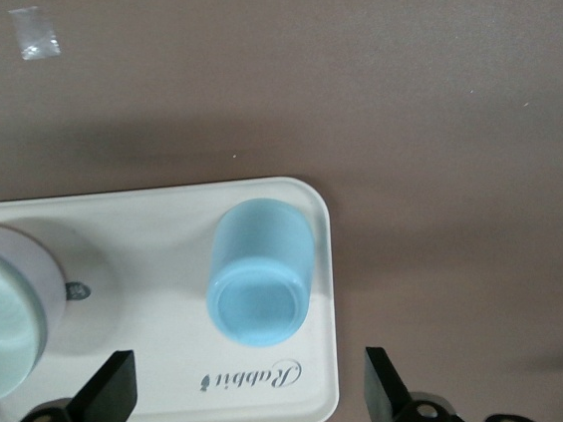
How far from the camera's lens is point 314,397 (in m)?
0.333

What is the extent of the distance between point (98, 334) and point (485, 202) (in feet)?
1.050

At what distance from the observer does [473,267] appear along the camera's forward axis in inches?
11.83

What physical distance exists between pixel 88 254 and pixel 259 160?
150 mm

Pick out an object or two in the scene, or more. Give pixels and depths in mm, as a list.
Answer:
- light blue cup (258,276): 205 mm

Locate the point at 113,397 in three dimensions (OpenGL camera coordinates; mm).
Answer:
(-57, -63, -129)

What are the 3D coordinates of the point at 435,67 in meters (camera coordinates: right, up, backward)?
(0.103, 0.095, -0.256)

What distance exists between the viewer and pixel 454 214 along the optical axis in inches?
11.31

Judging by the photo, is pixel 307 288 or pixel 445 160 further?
pixel 445 160

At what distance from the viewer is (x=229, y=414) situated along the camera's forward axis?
33.8 centimetres

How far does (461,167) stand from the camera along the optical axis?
0.276 meters

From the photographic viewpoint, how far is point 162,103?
0.260 m

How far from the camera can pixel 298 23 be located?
0.247 meters

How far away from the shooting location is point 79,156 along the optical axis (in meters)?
0.270

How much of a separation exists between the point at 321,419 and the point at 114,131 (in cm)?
28.4

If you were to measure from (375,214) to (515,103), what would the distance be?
12.1 centimetres

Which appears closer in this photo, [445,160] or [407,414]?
[407,414]

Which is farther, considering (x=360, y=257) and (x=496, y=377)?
(x=496, y=377)
